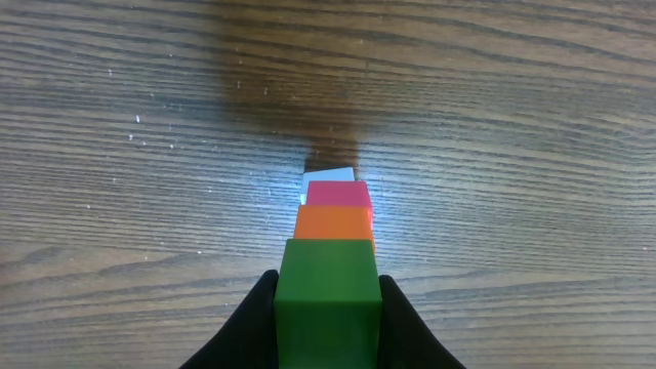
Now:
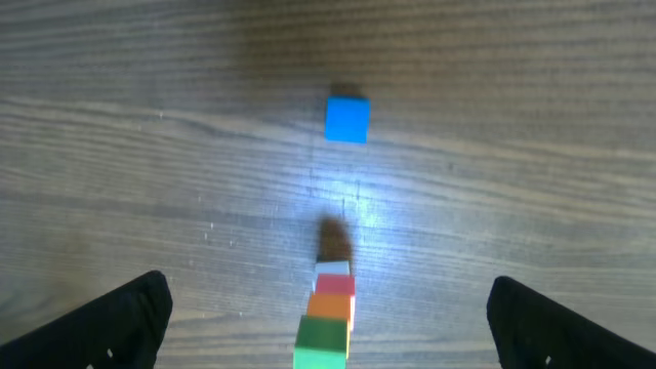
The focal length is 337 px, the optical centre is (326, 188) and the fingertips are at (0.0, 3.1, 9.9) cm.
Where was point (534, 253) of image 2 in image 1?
[624, 143]
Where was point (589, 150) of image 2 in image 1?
out of view
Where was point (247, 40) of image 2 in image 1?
out of view
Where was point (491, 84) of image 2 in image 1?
out of view
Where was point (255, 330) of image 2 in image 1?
[223, 274]
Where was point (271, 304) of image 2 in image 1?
[241, 237]
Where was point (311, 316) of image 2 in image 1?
[300, 238]
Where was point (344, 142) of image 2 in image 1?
out of view
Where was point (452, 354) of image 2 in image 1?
[491, 290]
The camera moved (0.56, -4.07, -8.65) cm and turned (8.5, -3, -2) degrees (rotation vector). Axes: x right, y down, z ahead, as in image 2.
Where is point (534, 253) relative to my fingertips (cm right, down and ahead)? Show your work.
Same point in image 1: (624, 143)
Lens distortion: small
Corrected for the turn = (624, 143) rotated by (-8.5, 3, 2) degrees = (655, 203)
Parallax in x = 655 - 534 = 121 px
Pixels from centre = 655 - 326 = 329 px
Depth = (focal length * move right - pixels from centre * move ahead) / parallax = (337 * 0.56 - 329 * (-8.65)) / 121 = (188.72 - (-2845.85)) / 121 = 3034.57 / 121 = 25.1 cm
Right of the camera ~ 15.7 cm
Down from the camera ~ 4.9 cm
From the fingertips = (right, down, depth) - fingertips = (15.7, 4.9, 25.1) - (0.0, 3.1, 9.9) = (15.7, 1.8, 15.2) cm
Between the fingers? no
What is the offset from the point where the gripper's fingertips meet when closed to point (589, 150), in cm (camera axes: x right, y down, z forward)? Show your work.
Same point in image 1: out of view, so can't triangulate
Depth by eye ~ 23.1 cm
Right of the camera ~ 18.3 cm
Down from the camera ~ -2.6 cm
From the fingertips = (right, down, depth) - fingertips = (18.3, -2.6, 23.1) - (0.0, 3.1, 9.9) = (18.3, -5.7, 13.2) cm
Between the fingers? no
